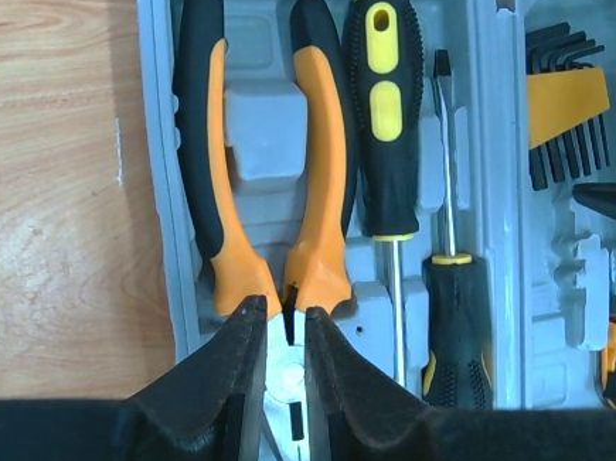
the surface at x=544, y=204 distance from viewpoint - 22.8 cm
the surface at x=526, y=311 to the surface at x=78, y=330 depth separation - 2.9 cm
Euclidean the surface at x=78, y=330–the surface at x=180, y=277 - 4.5 cm
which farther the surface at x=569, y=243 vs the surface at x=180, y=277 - the surface at x=569, y=243
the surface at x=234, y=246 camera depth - 17.0 cm
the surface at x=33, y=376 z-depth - 17.7 cm
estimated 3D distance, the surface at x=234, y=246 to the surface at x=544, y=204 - 13.3 cm
